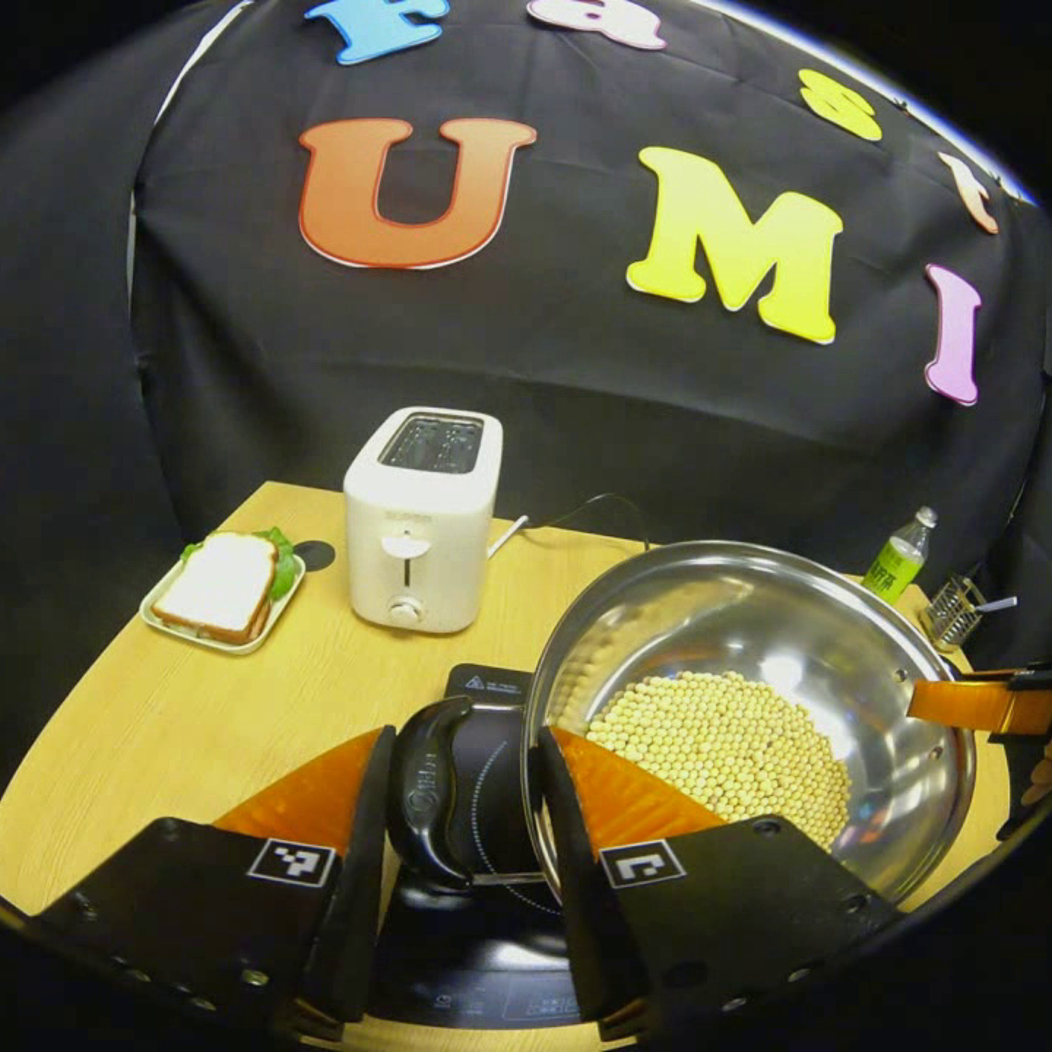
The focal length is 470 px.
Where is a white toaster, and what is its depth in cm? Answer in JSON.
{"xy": [420, 519], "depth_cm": 33.4}
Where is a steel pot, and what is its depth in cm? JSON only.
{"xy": [763, 621], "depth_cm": 22.7}
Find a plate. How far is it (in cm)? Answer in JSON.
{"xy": [273, 617], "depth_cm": 37.1}
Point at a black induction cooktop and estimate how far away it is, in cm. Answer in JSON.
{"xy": [487, 683], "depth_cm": 31.4}
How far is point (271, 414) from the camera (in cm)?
59.2
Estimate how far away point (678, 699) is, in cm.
21.3
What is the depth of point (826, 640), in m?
0.22
